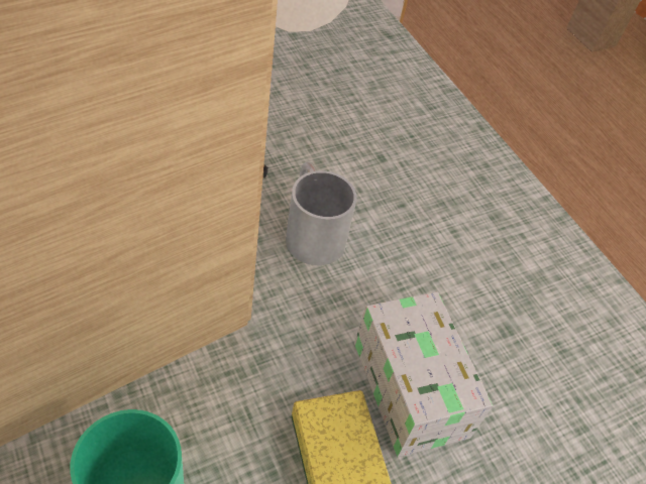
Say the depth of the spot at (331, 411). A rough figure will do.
Roughly 631 millimetres
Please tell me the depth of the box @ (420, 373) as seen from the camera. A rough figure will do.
Roughly 619 millimetres
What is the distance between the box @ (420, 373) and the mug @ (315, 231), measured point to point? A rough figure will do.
Roughly 187 millimetres
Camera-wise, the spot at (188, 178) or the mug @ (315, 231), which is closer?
The spot at (188, 178)
